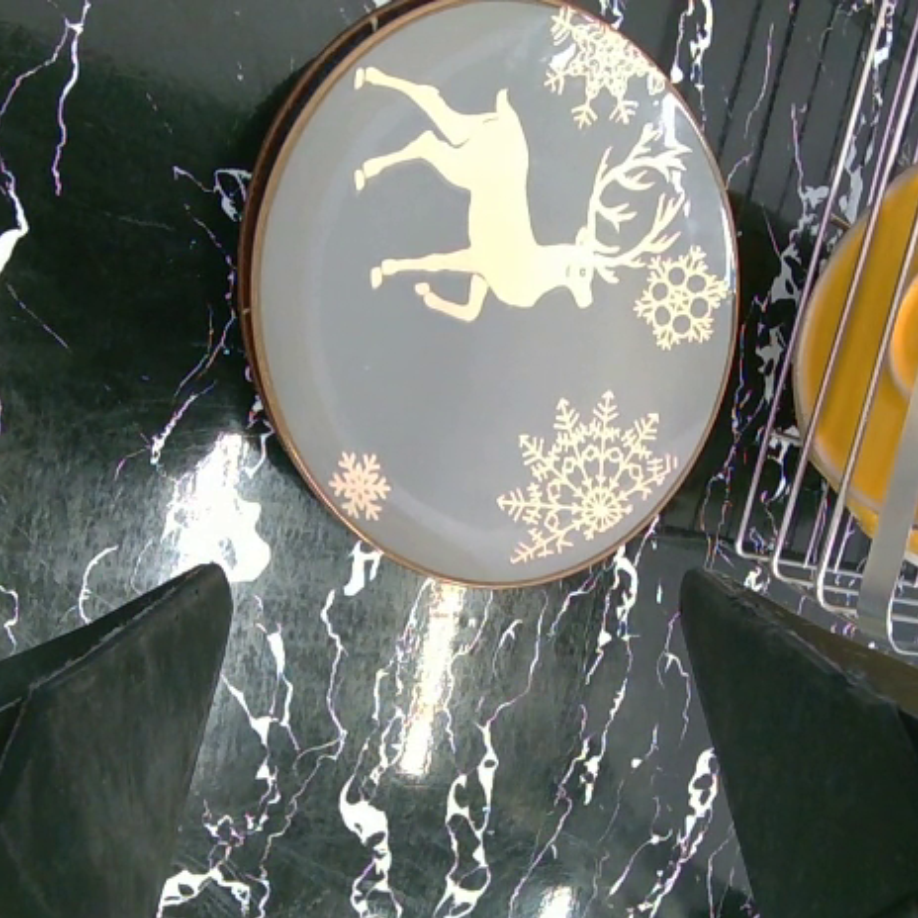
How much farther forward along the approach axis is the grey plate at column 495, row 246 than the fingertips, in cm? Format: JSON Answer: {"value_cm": 17.4}
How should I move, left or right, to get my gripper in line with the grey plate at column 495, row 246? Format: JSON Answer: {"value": "right"}
